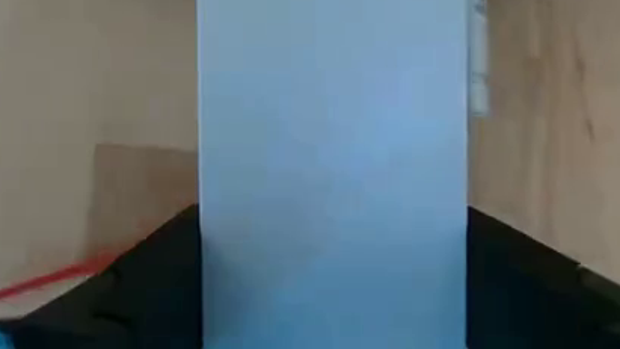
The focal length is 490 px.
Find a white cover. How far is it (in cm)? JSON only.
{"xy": [334, 150], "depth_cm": 8.7}
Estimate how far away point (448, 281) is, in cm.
8.8
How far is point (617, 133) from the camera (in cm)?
14.6
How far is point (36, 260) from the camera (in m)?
0.123
